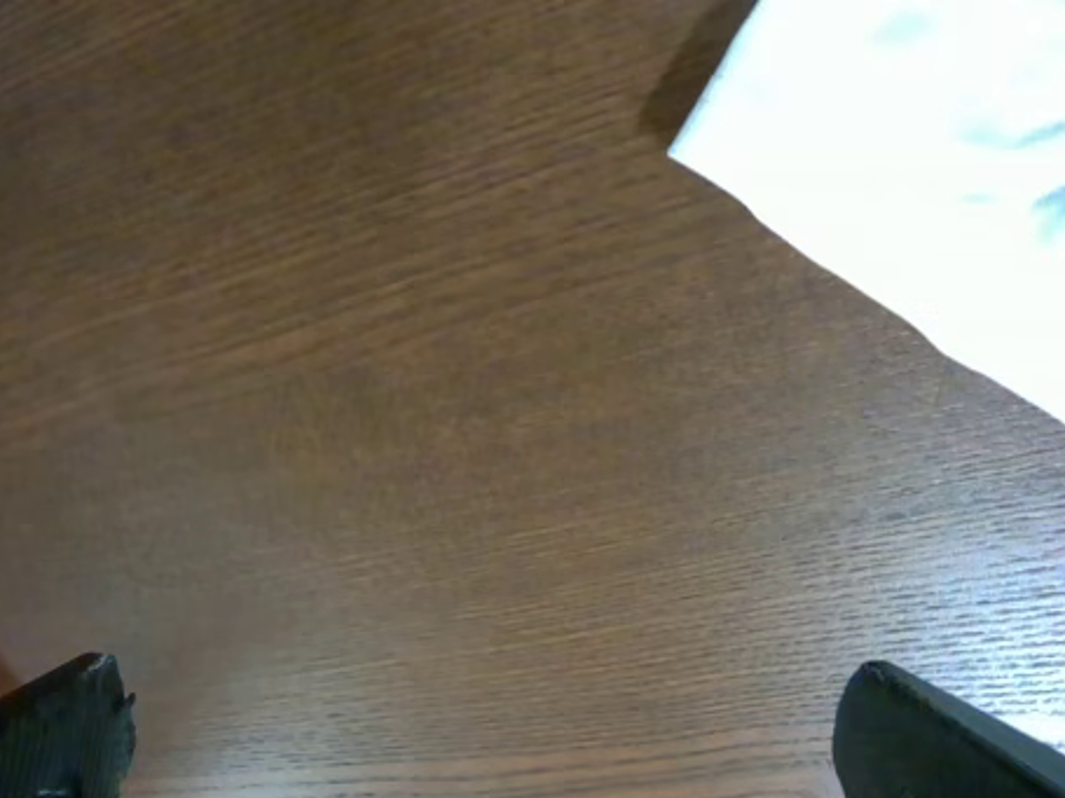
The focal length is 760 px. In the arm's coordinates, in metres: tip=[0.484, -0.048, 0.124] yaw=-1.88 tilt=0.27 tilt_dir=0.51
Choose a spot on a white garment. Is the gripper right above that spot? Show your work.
White garment: at (974, 143)
Where the gripper would land: (575, 433)
Error right in the image ≈ 0.090 m
Error up in the image ≈ 0.077 m
Image right, in the arm's axes = (cos(yaw), sin(yaw)) = (cos(-1.88), sin(-1.88)) = (-0.304, -0.953)
Image up, in the arm's axes = (-sin(yaw), cos(yaw)) = (0.953, -0.304)
Move = error right × image right + error up × image up = 0.090 × (-0.304, -0.953) + 0.077 × (0.953, -0.304) = (0.046, -0.109) m
New position = tip + move = (0.484, -0.048) + (0.046, -0.109) = (0.530, -0.157) m
Distance to move = √(0.046² + (-0.109)²) = 0.118 m
Lined up (within 0.02 m)? 0.118 ≥ 0.02, so no
